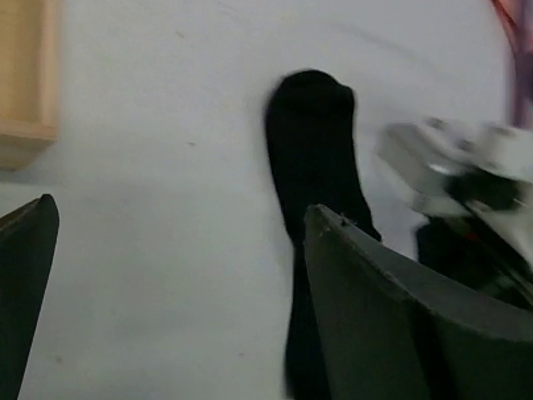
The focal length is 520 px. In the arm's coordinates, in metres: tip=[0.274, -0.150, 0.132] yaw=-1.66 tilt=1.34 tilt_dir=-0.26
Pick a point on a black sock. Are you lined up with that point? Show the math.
Black sock: pixel (309, 108)
Spot straight below the gripper: (34, 270)
Offset right in the image ~ 0.183 m
Offset up in the image ~ 0.139 m
Image right, in the arm's axes = (cos(yaw), sin(yaw)) = (cos(-1.66), sin(-1.66)) = (-0.089, -0.996)
Image up, in the arm's axes = (-sin(yaw), cos(yaw)) = (0.996, -0.089)
Move = offset right * image right + offset up * image up = 0.183 * (-0.089, -0.996) + 0.139 * (0.996, -0.089) = (0.122, -0.195) m
Target = tip + move = (0.274, -0.150) + (0.122, -0.195) = (0.396, -0.345) m
Length of the move = sqrt(0.122**2 + (-0.195)**2) = 0.230 m
Lined up (within 0.02 m)? 0.230 >= 0.02, so no
